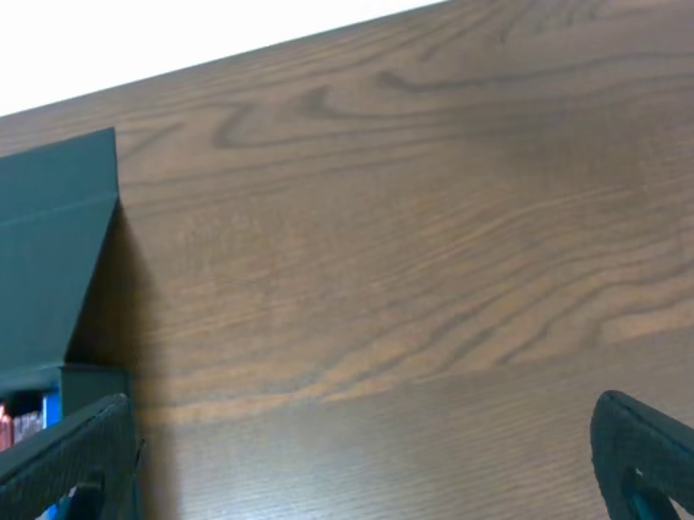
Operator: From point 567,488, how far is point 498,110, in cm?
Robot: 31.2
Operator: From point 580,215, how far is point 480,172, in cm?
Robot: 8.9
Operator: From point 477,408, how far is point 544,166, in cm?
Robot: 20.9
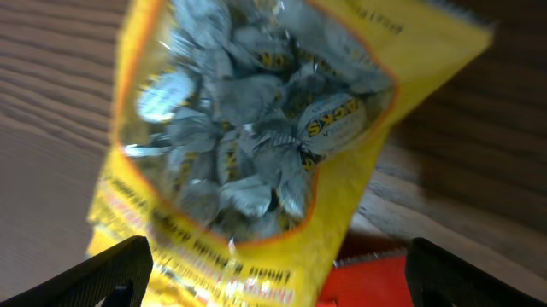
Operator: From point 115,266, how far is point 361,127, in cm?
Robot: 8.3
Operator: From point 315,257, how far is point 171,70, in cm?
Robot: 7.9
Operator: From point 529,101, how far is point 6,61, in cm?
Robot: 27.1
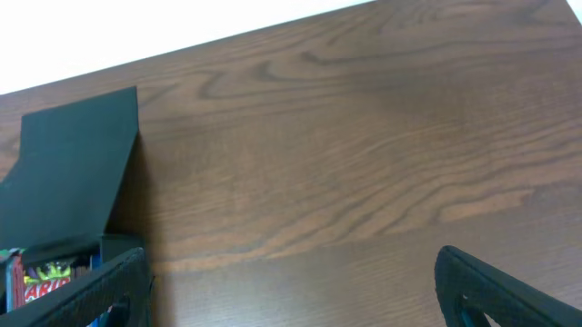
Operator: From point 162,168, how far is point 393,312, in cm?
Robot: 35.9
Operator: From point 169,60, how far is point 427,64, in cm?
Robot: 40.0
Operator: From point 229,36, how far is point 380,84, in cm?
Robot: 25.2
